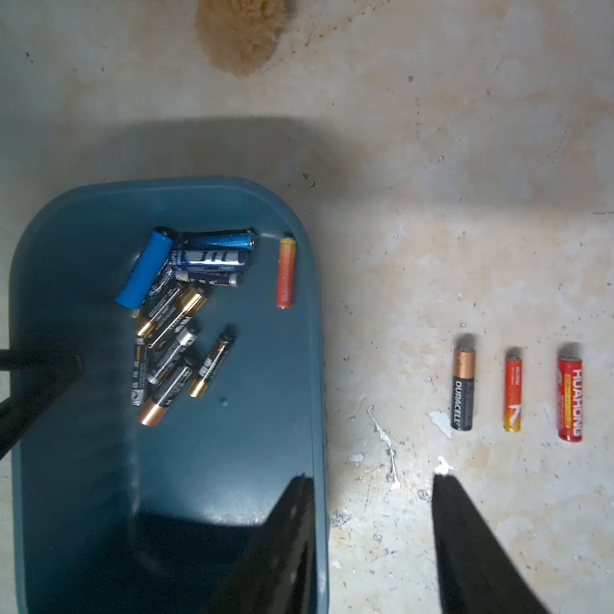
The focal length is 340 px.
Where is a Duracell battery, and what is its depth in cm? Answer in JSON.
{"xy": [154, 408], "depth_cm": 24.0}
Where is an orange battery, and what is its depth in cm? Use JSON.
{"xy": [512, 363], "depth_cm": 21.5}
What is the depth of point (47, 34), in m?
0.248
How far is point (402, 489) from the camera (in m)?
0.237
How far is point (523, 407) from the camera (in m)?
0.224
